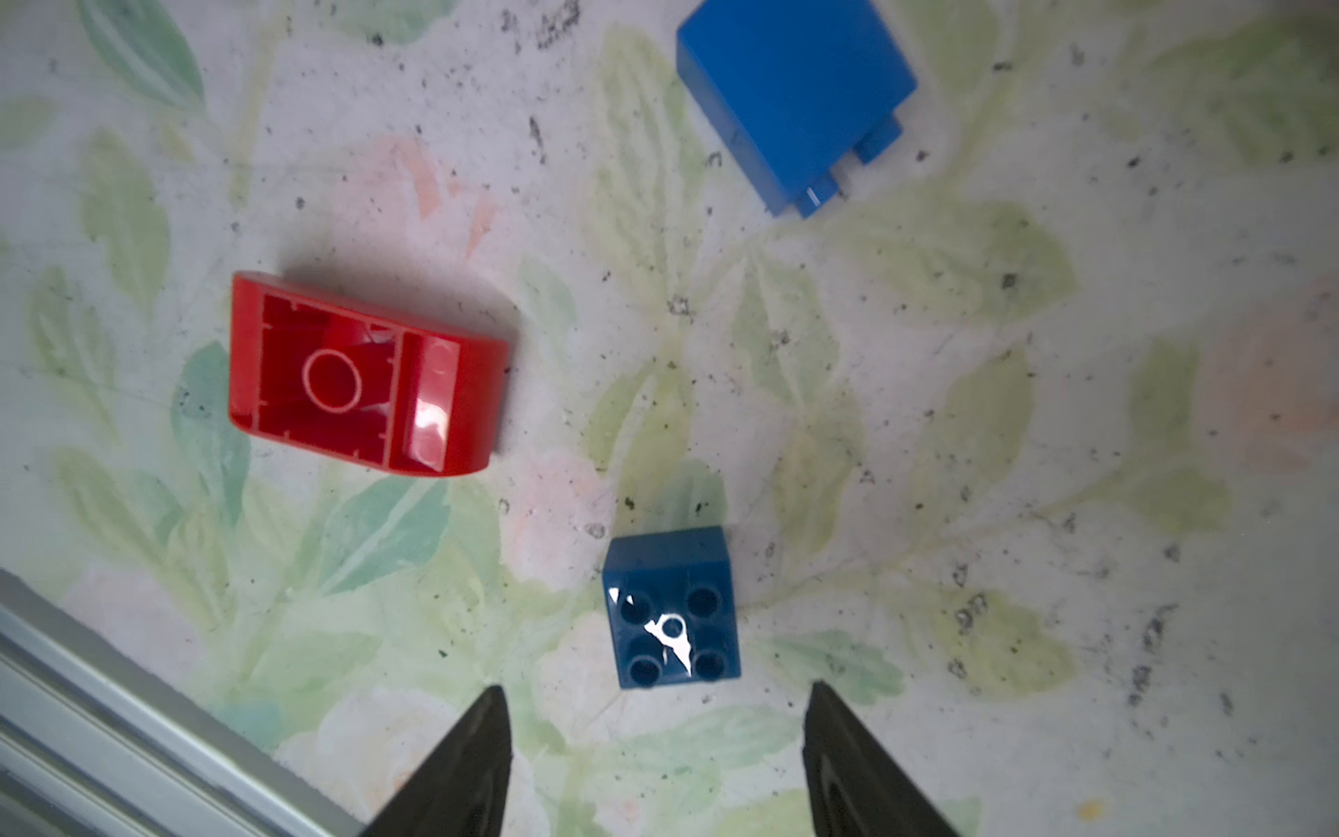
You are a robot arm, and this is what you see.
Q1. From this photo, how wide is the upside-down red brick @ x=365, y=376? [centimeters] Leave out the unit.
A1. 3.6

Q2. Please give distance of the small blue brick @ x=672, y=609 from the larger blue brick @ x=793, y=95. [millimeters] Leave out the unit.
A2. 110

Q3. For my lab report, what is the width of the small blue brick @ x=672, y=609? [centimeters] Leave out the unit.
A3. 3.2

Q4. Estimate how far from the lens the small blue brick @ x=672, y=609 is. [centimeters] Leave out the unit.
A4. 11.9

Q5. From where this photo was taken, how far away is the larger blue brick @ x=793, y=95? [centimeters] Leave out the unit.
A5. 9.4

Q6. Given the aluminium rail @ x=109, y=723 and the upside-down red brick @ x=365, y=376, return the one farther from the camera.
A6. aluminium rail

